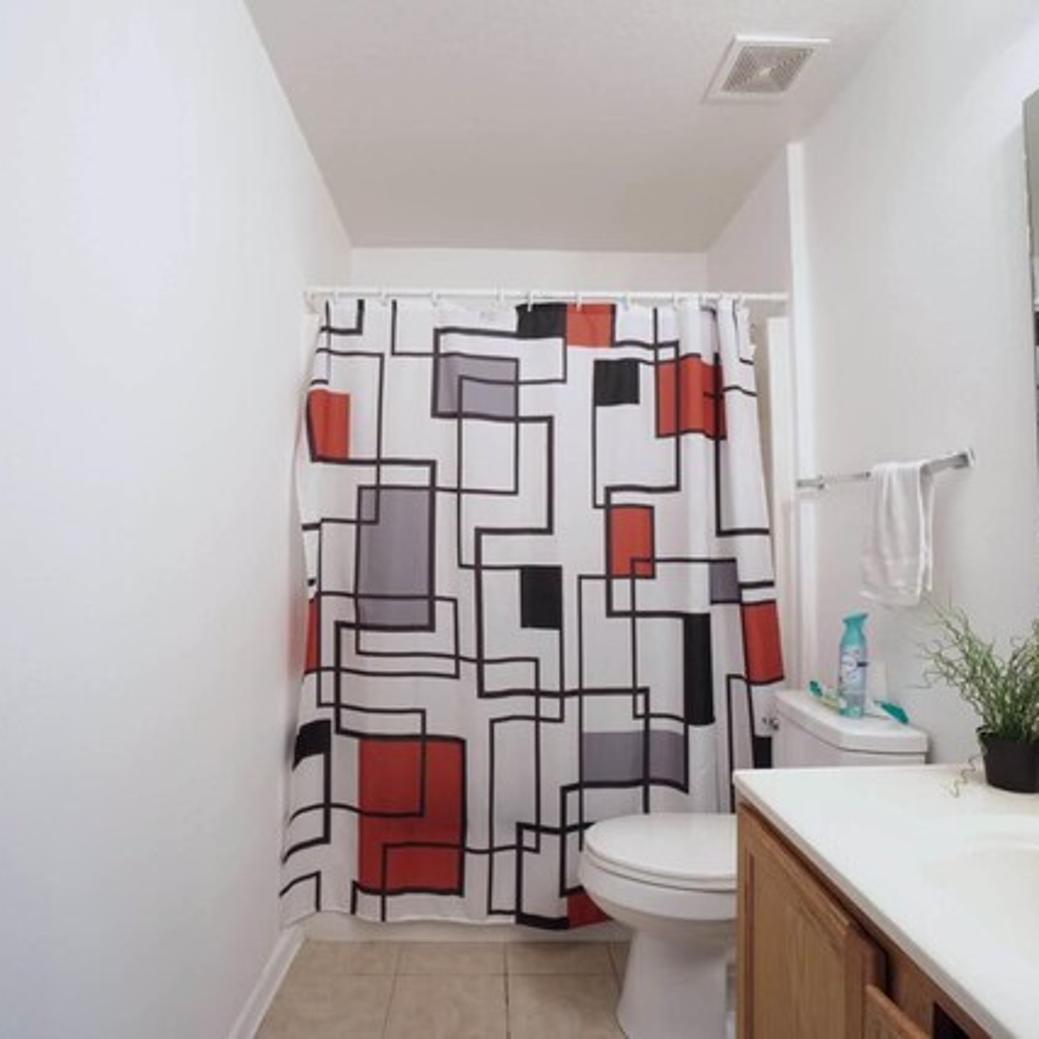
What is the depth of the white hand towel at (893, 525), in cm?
127.9
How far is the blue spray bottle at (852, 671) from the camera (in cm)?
140.3
